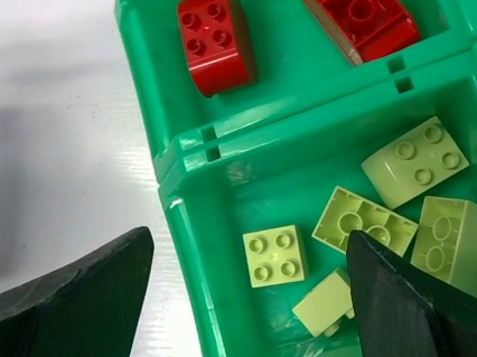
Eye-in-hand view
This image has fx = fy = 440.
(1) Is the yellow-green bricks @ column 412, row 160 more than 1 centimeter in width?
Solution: yes
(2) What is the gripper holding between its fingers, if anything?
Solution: Nothing
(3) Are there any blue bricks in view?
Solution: No, there are no blue bricks in view.
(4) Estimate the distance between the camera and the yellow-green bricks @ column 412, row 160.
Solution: ~23 centimeters
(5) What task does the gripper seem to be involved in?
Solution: Sorting toy bricks by colour
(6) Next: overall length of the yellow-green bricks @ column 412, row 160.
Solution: ~5 centimeters
